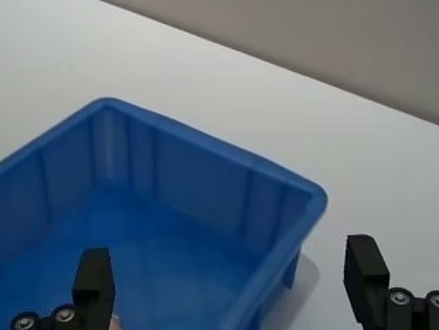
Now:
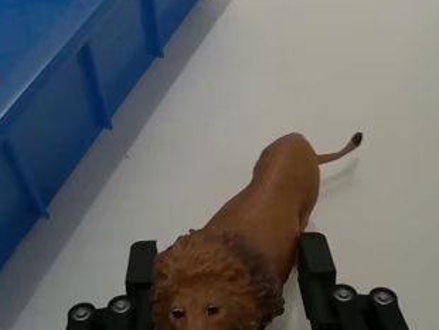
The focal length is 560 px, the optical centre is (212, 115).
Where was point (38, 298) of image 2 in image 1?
out of view
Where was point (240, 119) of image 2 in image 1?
out of view
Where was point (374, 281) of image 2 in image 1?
out of view
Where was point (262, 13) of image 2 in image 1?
[339, 308]
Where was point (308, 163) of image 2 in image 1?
out of view
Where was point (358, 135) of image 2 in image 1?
out of view
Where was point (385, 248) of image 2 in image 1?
out of view
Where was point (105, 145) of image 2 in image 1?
out of view
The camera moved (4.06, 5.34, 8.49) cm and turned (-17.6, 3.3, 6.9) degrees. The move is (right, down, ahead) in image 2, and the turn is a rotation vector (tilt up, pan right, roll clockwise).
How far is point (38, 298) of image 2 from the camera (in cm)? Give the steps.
Same point in image 1: out of view, so can't triangulate
Depth ≈ 19.6 cm
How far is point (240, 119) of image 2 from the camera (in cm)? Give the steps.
Same point in image 1: out of view, so can't triangulate
Depth ≈ 24.5 cm
